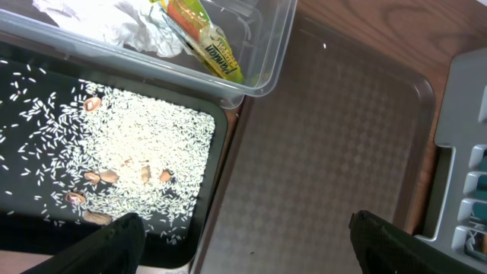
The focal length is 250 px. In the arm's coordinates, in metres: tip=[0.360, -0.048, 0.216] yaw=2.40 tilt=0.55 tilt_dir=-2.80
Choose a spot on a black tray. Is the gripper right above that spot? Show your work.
Black tray: pixel (31, 236)
Going straight down, the gripper lands at: (194, 168)
Gap right in the image ≈ -0.168 m
Gap up in the image ≈ -0.068 m
Image right, in the arm's axes = (cos(yaw), sin(yaw)) = (cos(2.40), sin(2.40)) = (-0.737, 0.675)
Image up, in the arm's axes = (-sin(yaw), cos(yaw)) = (-0.675, -0.737)
Move = gap right × image right + gap up × image up = -0.168 × (-0.737, 0.675) + (-0.068) × (-0.675, -0.737) = (0.170, -0.063) m
Target = tip + move = (0.360, -0.048) + (0.170, -0.063) = (0.530, -0.111) m
Distance to move = √(0.170² + (-0.063)²) = 0.181 m
Lined up (within 0.02 m)? 0.181 ≥ 0.02, so no
